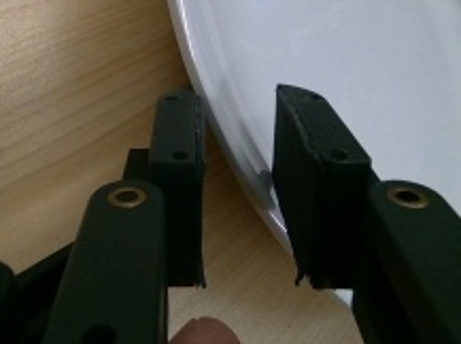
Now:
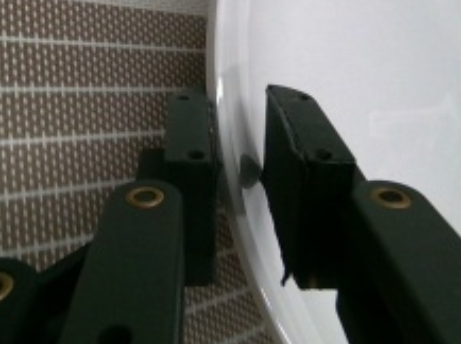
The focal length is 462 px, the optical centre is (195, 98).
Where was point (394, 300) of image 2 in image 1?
on the gripper
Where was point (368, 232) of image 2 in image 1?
on the gripper
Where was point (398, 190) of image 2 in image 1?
on the gripper
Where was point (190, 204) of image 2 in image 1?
on the gripper
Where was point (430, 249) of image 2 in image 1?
on the gripper
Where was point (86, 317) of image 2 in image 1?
on the gripper
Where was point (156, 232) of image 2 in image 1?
on the gripper
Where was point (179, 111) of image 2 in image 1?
on the gripper
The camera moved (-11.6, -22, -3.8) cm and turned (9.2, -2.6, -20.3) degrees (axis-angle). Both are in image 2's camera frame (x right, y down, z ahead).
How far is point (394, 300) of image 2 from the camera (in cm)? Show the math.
Match in image 1: it moves with the camera, so can't triangulate
Depth ≈ 5.5 cm
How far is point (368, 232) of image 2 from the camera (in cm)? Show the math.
Match in image 1: it moves with the camera, so can't triangulate
Depth ≈ 6.3 cm
